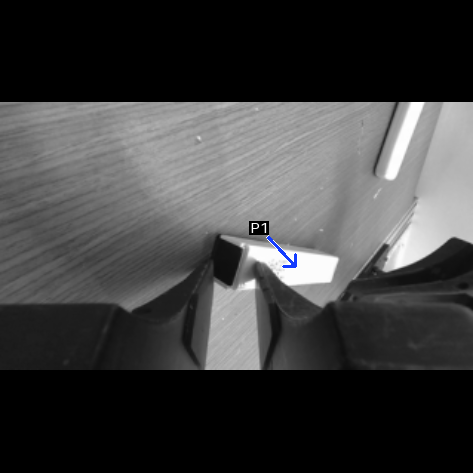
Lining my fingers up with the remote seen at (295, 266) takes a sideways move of 1.9 inches to the right.
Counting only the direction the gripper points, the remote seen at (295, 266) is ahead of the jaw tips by 0.8 inches.
